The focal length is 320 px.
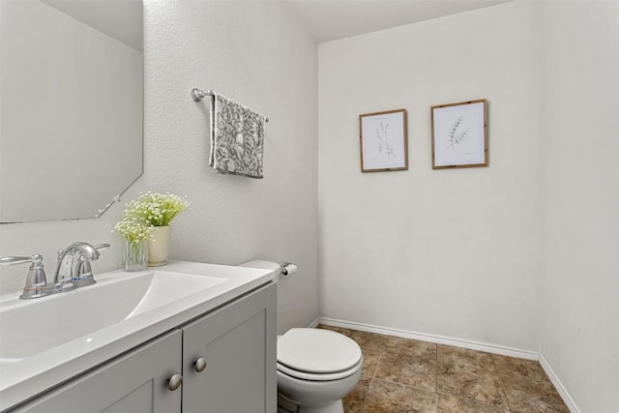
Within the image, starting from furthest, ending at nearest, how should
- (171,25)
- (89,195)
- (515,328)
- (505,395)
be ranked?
1. (515,328)
2. (505,395)
3. (171,25)
4. (89,195)

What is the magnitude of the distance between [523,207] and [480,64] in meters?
1.06

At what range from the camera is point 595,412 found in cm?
137

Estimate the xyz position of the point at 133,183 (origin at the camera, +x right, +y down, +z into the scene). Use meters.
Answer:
(-0.63, -0.08, 1.14)

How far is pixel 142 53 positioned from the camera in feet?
3.84

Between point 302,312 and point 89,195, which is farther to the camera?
point 302,312

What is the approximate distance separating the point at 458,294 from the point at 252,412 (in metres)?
1.89

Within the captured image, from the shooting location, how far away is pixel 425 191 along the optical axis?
7.88ft

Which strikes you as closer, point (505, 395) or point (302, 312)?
point (505, 395)

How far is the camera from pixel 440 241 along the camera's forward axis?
237 centimetres

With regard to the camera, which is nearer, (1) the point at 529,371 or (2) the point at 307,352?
(2) the point at 307,352

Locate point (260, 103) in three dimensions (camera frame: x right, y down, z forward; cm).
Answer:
(-29, -62, 189)

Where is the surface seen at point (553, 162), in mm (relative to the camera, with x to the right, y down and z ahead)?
(1466, -261, 1891)

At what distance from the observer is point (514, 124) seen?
7.13 ft

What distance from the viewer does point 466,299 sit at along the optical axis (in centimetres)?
231

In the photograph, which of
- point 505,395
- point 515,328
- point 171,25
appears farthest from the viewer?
point 515,328

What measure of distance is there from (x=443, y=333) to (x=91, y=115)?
2509 millimetres

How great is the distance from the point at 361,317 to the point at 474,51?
220 centimetres

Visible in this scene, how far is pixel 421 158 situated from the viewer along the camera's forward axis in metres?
2.41

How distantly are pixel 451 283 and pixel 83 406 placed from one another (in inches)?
92.2

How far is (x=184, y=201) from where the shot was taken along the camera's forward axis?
1337mm

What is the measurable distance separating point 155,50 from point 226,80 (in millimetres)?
431

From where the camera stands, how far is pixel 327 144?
2707 mm
